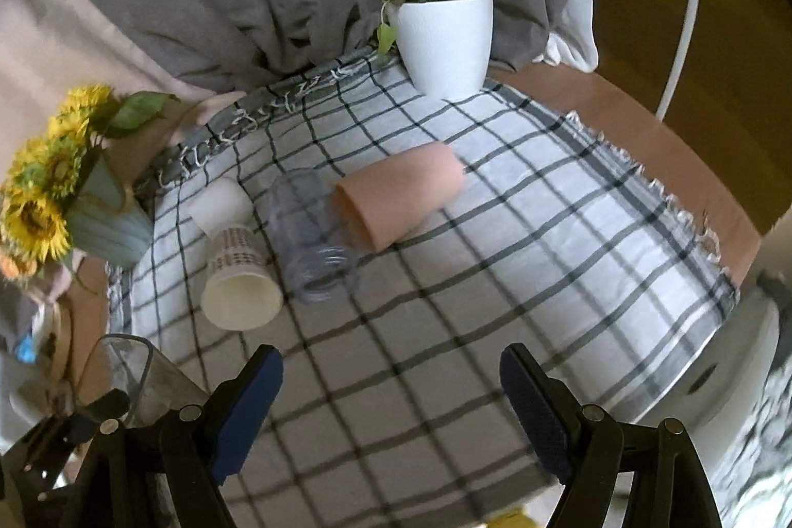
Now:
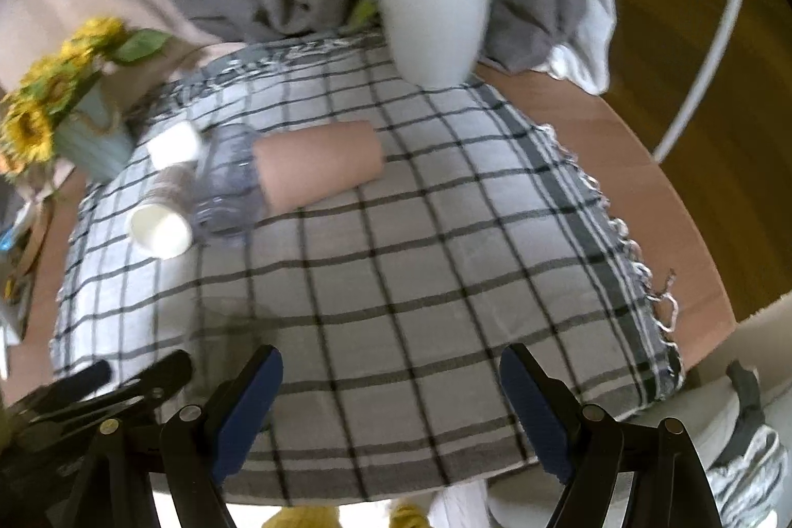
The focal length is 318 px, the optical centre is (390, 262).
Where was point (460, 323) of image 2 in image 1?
[578, 304]
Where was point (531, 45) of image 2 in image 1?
[529, 40]
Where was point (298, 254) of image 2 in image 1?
[411, 286]
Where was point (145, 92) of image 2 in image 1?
[148, 163]
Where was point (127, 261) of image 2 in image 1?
[197, 344]
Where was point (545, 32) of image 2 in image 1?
[539, 25]
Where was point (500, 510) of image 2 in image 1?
hidden
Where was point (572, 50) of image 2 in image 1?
[561, 35]
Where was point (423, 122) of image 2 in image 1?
[469, 133]
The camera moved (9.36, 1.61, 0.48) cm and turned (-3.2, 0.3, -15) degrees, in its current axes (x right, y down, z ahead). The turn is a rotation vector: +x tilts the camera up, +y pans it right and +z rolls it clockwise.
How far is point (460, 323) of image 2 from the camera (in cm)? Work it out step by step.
Match in image 1: (578, 304)
Lens distortion: too large to triangulate
Depth by eye: about 23.4 cm
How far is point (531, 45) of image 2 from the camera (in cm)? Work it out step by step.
Match in image 1: (529, 40)
Lens distortion: too large to triangulate
Depth by eye: about 34.5 cm
